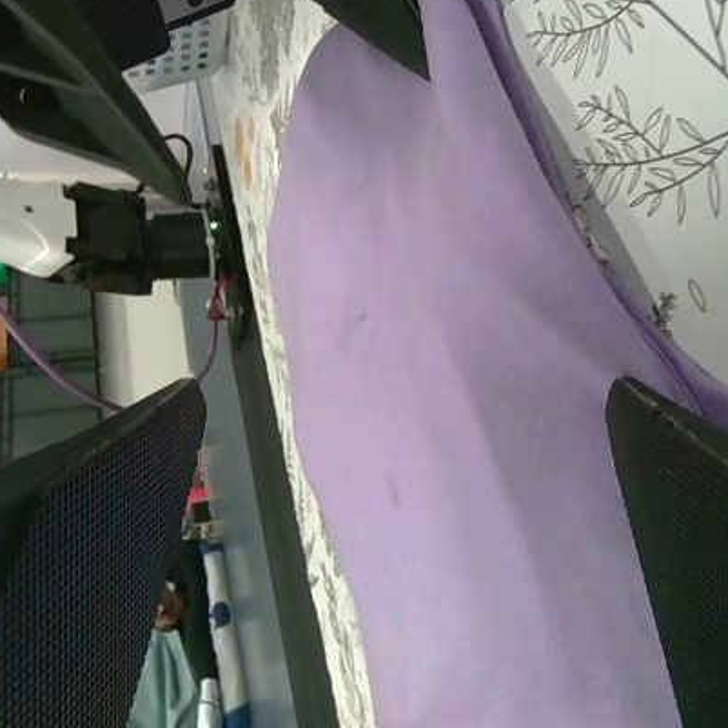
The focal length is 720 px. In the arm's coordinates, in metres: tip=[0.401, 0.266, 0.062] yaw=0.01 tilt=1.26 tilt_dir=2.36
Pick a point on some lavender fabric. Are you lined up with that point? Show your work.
Lavender fabric: pixel (458, 336)
Where the gripper would land if lowered vertically: (562, 374)
Gap right in the image ≈ -0.046 m
Gap up in the image ≈ 0.001 m
Image right, in the arm's axes = (cos(yaw), sin(yaw)) = (cos(0.01), sin(0.01)) = (1.000, 0.010)
Image up, in the arm's axes = (-sin(yaw), cos(yaw)) = (-0.010, 1.000)
Move = gap right · image right + gap up · image up = -0.046 · (1.000, 0.010) + 0.001 · (-0.010, 1.000) = (-0.046, 0.001) m
New position = tip + move = (0.401, 0.266) + (-0.046, 0.001) = (0.355, 0.267) m
Length of the move = √((-0.046)² + 0.001²) = 0.046 m
Lined up (within 0.02 m)? 0.046 ≥ 0.02, so no
